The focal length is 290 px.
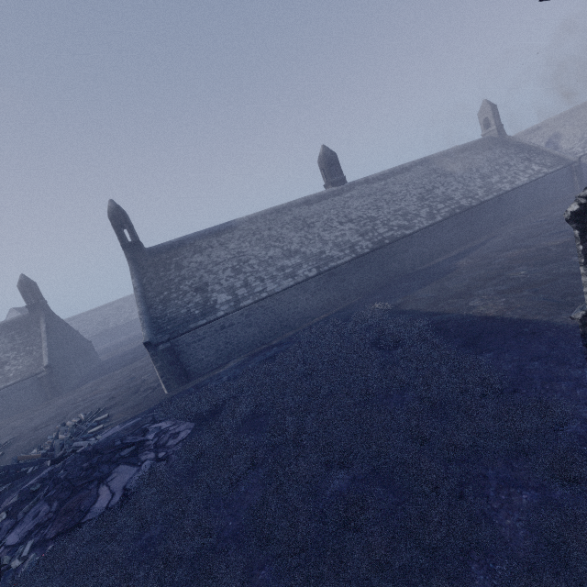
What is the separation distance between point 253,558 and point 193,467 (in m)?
4.13

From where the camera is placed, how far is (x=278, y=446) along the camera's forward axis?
8523 mm

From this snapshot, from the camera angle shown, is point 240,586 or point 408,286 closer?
point 240,586

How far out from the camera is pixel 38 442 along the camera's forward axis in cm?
1717

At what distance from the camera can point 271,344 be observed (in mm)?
18641

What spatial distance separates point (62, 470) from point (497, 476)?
13.6 metres

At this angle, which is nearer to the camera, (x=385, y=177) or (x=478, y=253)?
(x=478, y=253)

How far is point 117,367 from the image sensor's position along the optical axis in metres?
31.9

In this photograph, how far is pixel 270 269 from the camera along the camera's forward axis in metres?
20.8

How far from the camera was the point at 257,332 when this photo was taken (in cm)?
1916

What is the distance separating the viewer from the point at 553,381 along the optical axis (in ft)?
23.0

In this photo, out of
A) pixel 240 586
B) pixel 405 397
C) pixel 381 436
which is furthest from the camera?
pixel 405 397

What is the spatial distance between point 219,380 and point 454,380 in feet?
38.4

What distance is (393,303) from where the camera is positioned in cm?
1734

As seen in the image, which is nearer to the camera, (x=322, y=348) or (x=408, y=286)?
(x=322, y=348)

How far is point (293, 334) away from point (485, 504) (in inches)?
573

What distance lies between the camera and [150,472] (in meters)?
9.40

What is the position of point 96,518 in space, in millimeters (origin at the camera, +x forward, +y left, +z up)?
(8203, 5499, -6293)

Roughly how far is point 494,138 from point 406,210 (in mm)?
20325

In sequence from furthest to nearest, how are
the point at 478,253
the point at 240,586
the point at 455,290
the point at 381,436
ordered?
1. the point at 478,253
2. the point at 455,290
3. the point at 381,436
4. the point at 240,586

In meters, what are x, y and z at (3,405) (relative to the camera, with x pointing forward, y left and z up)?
(27.27, 26.97, -10.44)

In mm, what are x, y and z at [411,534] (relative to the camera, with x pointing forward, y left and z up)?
(4633, -1860, -3800)

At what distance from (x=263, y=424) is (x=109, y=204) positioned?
20155 millimetres
